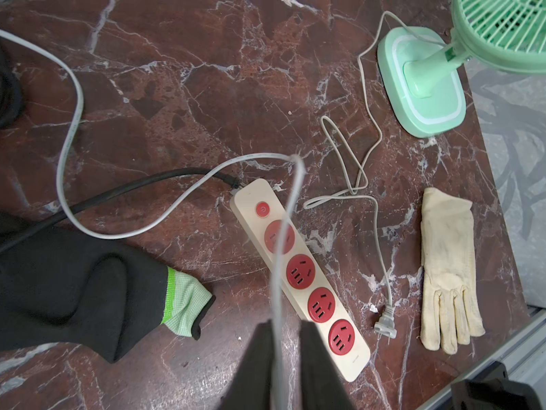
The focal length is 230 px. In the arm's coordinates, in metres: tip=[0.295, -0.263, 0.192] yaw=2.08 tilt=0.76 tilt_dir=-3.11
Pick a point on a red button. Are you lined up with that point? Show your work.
Red button: pixel (263, 209)
Spot straight below the gripper: (221, 281)
Error right in the picture ≈ 0.037 m
Error up in the picture ≈ 0.073 m
Picture right, in the arm's axes = (cos(yaw), sin(yaw)) = (cos(2.08), sin(2.08)) = (-0.487, 0.873)
Picture up, in the arm's axes = (-sin(yaw), cos(yaw)) = (-0.873, -0.487)
Move = error right × picture right + error up × picture up = 0.037 × (-0.487, 0.873) + 0.073 × (-0.873, -0.487) = (-0.082, -0.003) m
Target = tip + move = (0.295, -0.263) + (-0.082, -0.003) = (0.213, -0.266) m
Length of the move = √((-0.082)² + (-0.003)²) = 0.082 m
Lined up (within 0.02 m)? 0.082 ≥ 0.02, so no
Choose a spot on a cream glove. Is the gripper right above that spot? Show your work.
Cream glove: pixel (449, 312)
Spot straight below the gripper: (221, 281)
Error right in the picture ≈ 0.362 m
Error up in the picture ≈ -0.062 m
Picture right, in the arm's axes = (cos(yaw), sin(yaw)) = (cos(2.08), sin(2.08)) = (-0.487, 0.873)
Picture up, in the arm's axes = (-sin(yaw), cos(yaw)) = (-0.873, -0.487)
Move = error right × picture right + error up × picture up = 0.362 × (-0.487, 0.873) + (-0.062) × (-0.873, -0.487) = (-0.122, 0.346) m
Target = tip + move = (0.295, -0.263) + (-0.122, 0.346) = (0.173, 0.083) m
Length of the move = √((-0.122)² + 0.346²) = 0.367 m
Lined up (within 0.02 m)? 0.367 ≥ 0.02, so no
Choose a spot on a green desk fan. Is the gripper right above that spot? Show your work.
Green desk fan: pixel (524, 36)
Spot straight below the gripper: (221, 281)
Error right in the picture ≈ 0.274 m
Error up in the picture ≈ 0.238 m
Picture right, in the arm's axes = (cos(yaw), sin(yaw)) = (cos(2.08), sin(2.08)) = (-0.487, 0.873)
Picture up, in the arm's axes = (-sin(yaw), cos(yaw)) = (-0.873, -0.487)
Move = error right × picture right + error up × picture up = 0.274 × (-0.487, 0.873) + 0.238 × (-0.873, -0.487) = (-0.341, 0.123) m
Target = tip + move = (0.295, -0.263) + (-0.341, 0.123) = (-0.046, -0.140) m
Length of the move = √((-0.341)² + 0.123²) = 0.363 m
Lined up (within 0.02 m)? 0.363 ≥ 0.02, so no
